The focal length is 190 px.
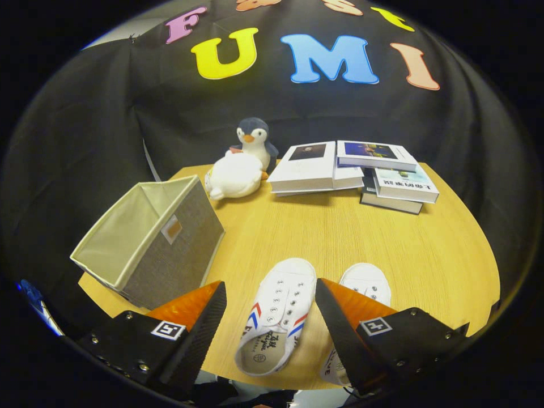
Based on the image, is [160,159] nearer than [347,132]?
No

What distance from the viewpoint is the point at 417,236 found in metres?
0.30

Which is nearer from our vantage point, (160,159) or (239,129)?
(239,129)

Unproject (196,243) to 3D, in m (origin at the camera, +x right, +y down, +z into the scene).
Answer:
(-0.140, 0.084, 0.316)

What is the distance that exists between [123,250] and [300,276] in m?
0.39

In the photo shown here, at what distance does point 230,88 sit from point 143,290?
86.1cm

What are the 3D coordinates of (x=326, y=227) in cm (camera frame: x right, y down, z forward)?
(11.9, 5.8, 38.9)

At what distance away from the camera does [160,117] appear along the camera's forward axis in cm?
79.6

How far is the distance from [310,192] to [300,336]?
407 mm

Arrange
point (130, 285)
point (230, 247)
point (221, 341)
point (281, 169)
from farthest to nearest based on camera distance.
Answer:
point (281, 169) → point (230, 247) → point (221, 341) → point (130, 285)

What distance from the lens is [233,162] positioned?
1.699 feet

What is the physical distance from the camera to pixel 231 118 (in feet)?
2.52

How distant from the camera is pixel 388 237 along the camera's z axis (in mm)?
325

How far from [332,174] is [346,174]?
64 mm

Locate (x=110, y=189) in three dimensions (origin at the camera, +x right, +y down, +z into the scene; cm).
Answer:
(-90.2, -10.6, 74.8)

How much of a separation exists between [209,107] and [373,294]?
3.158ft

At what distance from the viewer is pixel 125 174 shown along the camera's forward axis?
0.84 m

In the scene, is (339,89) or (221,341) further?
(339,89)

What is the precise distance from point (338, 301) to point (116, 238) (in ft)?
1.44

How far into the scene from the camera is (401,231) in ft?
1.08

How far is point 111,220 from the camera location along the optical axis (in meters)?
0.30

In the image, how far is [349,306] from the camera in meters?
0.09

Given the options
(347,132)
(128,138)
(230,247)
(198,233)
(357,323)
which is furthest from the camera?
(128,138)
